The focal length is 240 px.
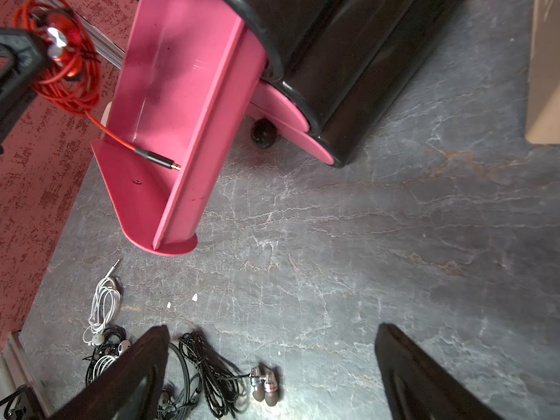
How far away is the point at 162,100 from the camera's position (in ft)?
0.71

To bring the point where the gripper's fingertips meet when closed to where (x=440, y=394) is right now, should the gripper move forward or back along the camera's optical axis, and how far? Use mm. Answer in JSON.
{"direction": "back", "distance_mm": 31}

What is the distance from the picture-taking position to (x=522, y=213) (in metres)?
0.17

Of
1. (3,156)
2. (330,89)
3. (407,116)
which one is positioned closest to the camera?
(330,89)

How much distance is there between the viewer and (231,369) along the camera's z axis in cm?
24.1

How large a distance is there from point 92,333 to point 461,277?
0.50 m

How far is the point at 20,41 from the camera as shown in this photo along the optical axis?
114 mm

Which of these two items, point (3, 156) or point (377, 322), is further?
point (3, 156)

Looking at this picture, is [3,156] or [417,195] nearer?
[417,195]

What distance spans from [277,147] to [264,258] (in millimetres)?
128

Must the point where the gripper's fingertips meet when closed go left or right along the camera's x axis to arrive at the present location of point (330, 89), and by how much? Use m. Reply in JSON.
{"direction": "right", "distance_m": 0.036}

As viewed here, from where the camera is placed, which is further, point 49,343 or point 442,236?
point 49,343

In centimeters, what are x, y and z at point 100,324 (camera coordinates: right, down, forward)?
(-28.1, 16.7, 35.6)

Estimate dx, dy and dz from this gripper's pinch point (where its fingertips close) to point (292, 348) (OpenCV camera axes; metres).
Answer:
(0.015, 0.068, 0.122)

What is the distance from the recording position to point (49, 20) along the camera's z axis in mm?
122

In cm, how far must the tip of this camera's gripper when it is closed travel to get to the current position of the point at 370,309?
13.0

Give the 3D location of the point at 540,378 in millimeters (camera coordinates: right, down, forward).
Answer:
(151, 91, 147)

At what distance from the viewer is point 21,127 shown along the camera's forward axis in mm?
521

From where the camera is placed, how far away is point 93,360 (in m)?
0.33

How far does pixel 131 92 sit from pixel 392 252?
0.924ft

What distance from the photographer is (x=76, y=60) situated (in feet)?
0.42

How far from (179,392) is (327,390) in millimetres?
174

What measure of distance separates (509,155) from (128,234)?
269mm

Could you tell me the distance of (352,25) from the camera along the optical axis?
0.14 metres

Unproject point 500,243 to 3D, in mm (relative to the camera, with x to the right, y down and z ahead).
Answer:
(152, 21, 171)

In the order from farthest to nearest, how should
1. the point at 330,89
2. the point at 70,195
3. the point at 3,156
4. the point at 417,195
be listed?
the point at 70,195, the point at 3,156, the point at 417,195, the point at 330,89

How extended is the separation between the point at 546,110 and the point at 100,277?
0.57 meters
